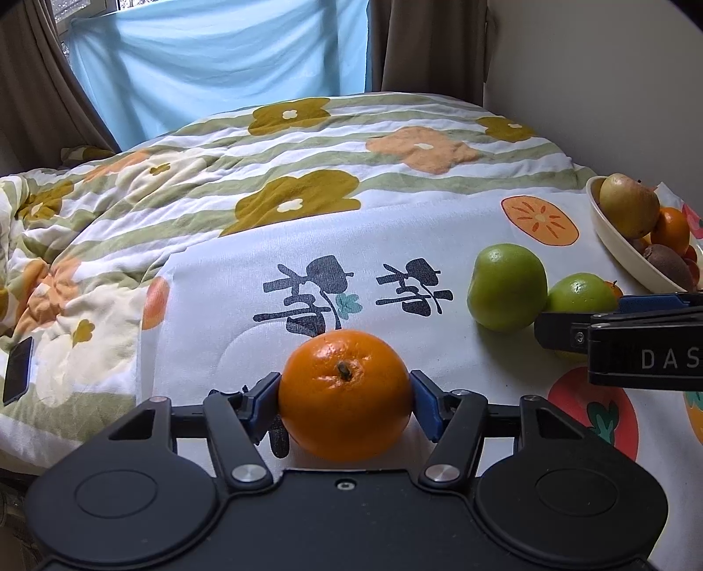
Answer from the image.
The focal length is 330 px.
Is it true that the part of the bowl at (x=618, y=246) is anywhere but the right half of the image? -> no
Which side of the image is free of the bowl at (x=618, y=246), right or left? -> left
